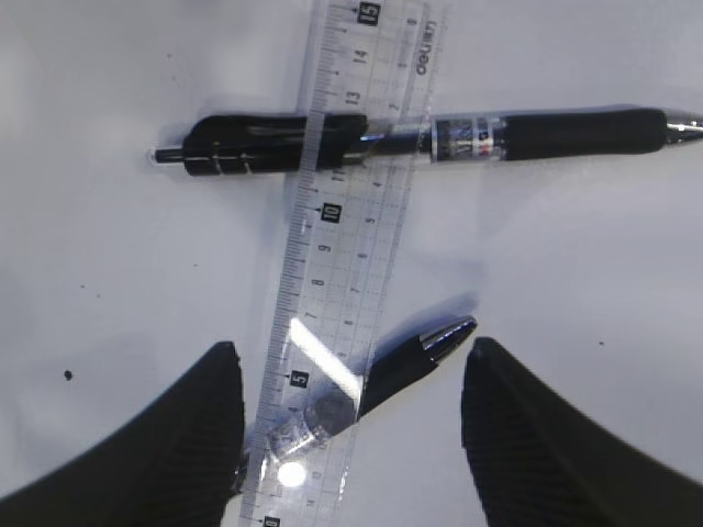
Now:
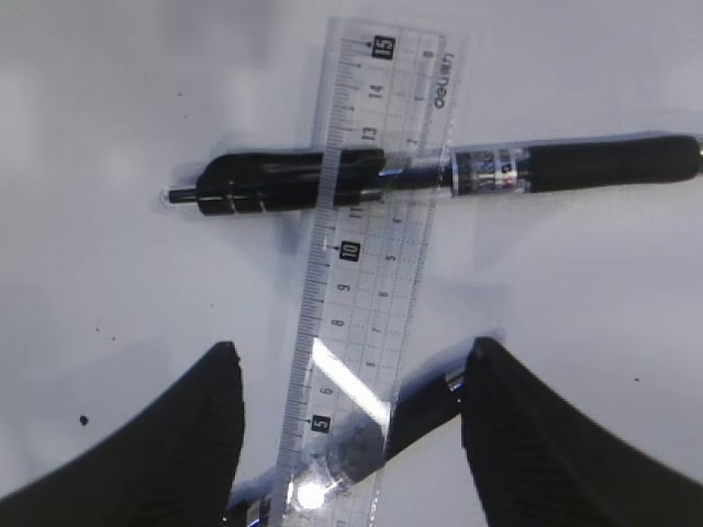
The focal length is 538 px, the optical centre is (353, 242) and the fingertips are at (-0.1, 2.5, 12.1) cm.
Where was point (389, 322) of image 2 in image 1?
[367, 282]
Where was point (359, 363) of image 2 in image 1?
[338, 322]
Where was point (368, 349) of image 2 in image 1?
[346, 308]
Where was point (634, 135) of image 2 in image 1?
[607, 107]
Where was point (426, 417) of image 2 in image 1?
[402, 373]
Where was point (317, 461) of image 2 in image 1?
[296, 415]
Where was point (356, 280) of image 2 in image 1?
[336, 241]
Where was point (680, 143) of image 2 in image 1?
[650, 116]
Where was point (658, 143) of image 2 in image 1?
[629, 116]
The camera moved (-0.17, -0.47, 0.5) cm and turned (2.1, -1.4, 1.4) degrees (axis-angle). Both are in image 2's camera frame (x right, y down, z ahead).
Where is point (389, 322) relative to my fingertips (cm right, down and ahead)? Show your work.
Same point in image 1: (367, 282)
Lens distortion: small
Corrected for the turn = (367, 282) rotated by (-2.1, 1.4, -1.4) degrees = (381, 301)
Shift in y = 301 − 322 = -21 px
Pixels from centre = 301 − 242 = 59 px
Depth = (focal length × move down − pixels from centre × move ahead) / shift = (538 × (-0.47) − 59 × 0.5) / (-21) = (-252.86 − 29.5) / (-21) = -282.36 / (-21) = 13.4 cm
Right of the camera = (x − centre x) × depth / focal length = (389 − 353) × 13.4 / 538 = 0.9 cm
Down from the camera = (y − centre y) × depth / focal length = (322 − 242) × 13.4 / 538 = 2.0 cm
Offset = (right, down, depth) − fingertips = (0.9, 2.0, 13.4) − (-0.1, 2.5, 12.1) = (1.0, -0.5, 1.3) cm
Would the fingertips close on that exact spot? maybe
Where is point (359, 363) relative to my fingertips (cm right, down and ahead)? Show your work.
Same point in image 1: (338, 322)
Lens distortion: small
Corrected for the turn = (338, 322) rotated by (-2.1, 1.4, -1.4) degrees = (353, 342)
Shift in y = 342 − 363 = -21 px
Pixels from centre = 342 − 242 = 100 px
Depth = (focal length × move down − pixels from centre × move ahead) / shift = (538 × (-0.47) − 100 × 0.5) / (-21) = (-252.86 − 50) / (-21) = -302.86 / (-21) = 14.4 cm
Right of the camera = (x − centre x) × depth / focal length = (359 − 353) × 14.4 / 538 = 0.2 cm
Down from the camera = (y − centre y) × depth / focal length = (363 − 242) × 14.4 / 538 = 3.2 cm
Offset = (right, down, depth) − fingertips = (0.2, 3.2, 14.4) − (-0.1, 2.5, 12.1) = (0.3, 0.7, 2.3) cm
Would the fingertips close on that exact spot? no
